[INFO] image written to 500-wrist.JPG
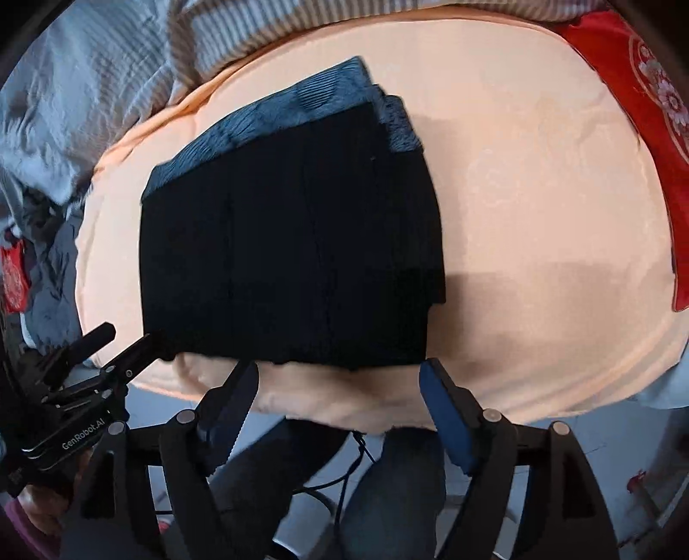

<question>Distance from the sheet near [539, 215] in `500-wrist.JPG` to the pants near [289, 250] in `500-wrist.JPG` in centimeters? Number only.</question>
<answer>19.9</answer>
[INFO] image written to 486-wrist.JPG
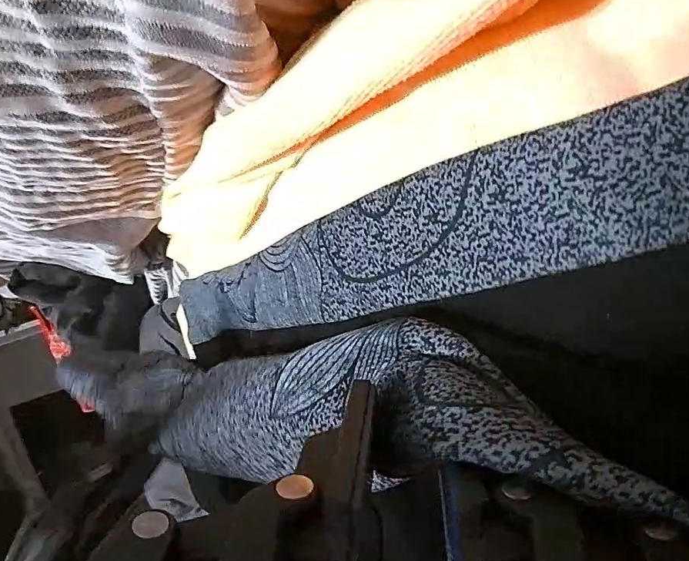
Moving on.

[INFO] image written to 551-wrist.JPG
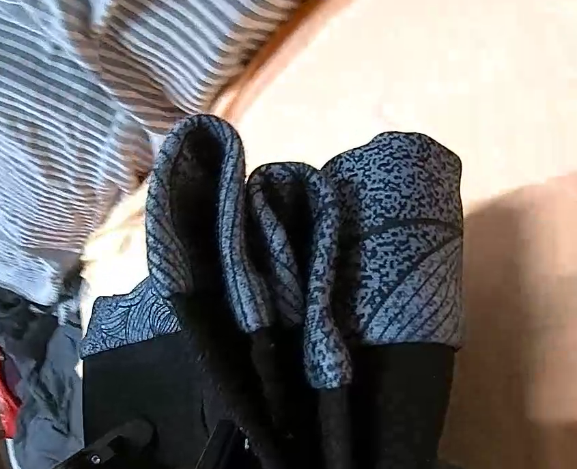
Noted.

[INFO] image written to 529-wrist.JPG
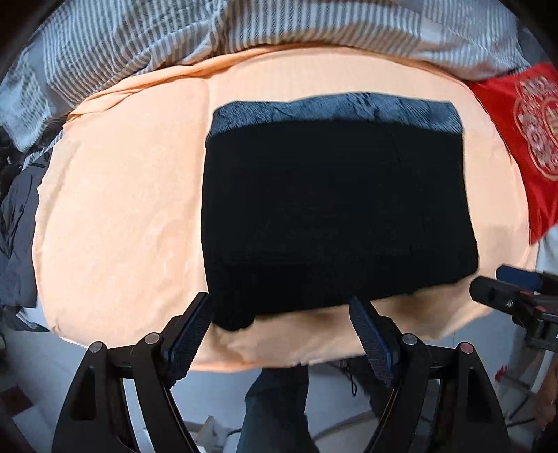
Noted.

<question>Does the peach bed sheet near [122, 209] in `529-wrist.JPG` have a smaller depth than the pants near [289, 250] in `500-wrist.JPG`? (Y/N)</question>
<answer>N</answer>
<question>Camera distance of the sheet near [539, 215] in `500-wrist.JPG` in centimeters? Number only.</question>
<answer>16.7</answer>
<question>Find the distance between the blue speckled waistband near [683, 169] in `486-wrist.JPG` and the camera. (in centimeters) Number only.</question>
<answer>7.3</answer>
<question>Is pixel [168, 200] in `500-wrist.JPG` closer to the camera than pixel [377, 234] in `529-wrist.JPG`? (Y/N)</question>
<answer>N</answer>
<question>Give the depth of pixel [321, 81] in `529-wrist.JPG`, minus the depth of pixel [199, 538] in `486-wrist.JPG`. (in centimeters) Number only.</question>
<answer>20.1</answer>
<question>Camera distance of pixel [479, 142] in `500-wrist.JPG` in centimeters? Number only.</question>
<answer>18.2</answer>
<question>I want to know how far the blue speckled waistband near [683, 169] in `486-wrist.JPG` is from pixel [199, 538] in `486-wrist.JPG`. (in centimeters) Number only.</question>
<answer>11.3</answer>
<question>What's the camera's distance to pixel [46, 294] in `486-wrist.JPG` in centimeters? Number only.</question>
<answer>59.7</answer>
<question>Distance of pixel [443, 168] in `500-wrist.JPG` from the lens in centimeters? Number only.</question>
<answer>19.4</answer>
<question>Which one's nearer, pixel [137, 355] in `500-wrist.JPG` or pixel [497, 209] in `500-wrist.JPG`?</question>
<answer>pixel [137, 355] in `500-wrist.JPG`</answer>
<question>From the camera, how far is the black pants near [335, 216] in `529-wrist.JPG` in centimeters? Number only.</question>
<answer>16.1</answer>
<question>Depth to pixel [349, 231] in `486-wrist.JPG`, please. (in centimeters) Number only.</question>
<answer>16.5</answer>
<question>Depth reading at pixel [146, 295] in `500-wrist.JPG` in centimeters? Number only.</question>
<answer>22.4</answer>
